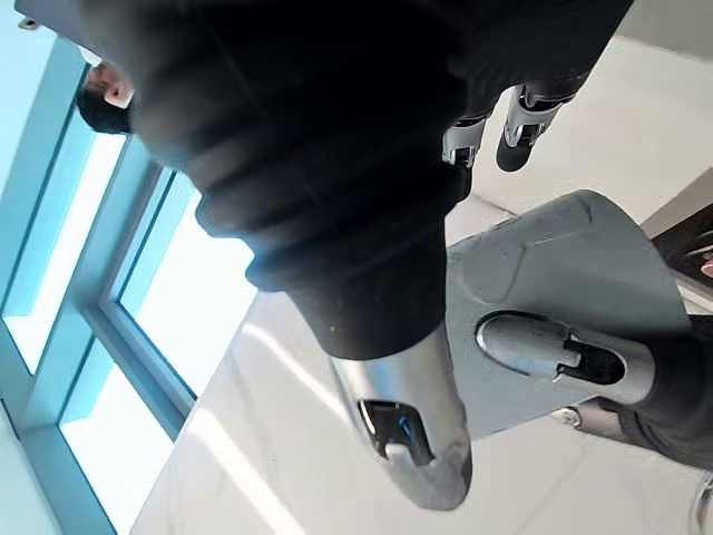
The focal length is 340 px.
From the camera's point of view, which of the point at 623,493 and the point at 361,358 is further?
the point at 623,493

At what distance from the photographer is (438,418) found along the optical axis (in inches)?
2.94

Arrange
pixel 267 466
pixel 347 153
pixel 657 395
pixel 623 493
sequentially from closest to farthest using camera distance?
1. pixel 347 153
2. pixel 657 395
3. pixel 623 493
4. pixel 267 466

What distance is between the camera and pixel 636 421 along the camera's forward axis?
0.408ft

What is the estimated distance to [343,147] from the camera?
0.05 metres

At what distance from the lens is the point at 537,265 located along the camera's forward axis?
0.405ft

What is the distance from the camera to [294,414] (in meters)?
0.83

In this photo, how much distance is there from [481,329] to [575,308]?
0.106 feet

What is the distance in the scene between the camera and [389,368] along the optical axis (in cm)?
6.8

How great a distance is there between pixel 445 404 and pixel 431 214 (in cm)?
4.4

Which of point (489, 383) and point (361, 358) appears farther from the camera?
point (489, 383)

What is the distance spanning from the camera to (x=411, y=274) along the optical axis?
0.197 ft

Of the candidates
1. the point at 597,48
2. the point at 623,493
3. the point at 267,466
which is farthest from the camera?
the point at 267,466

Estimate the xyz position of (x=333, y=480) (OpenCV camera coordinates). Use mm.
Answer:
(-37, 459, 772)

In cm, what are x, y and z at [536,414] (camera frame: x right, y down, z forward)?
(6.5, 4.7, 11.8)

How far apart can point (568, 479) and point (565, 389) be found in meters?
0.72

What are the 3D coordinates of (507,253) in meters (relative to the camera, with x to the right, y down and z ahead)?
(0.060, -0.010, 0.129)

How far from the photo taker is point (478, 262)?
0.13m

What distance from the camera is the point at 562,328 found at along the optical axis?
0.11 meters

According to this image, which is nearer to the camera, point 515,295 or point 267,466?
point 515,295

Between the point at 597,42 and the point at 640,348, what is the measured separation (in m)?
0.09

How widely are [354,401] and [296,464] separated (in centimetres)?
85.7

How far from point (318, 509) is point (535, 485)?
471mm
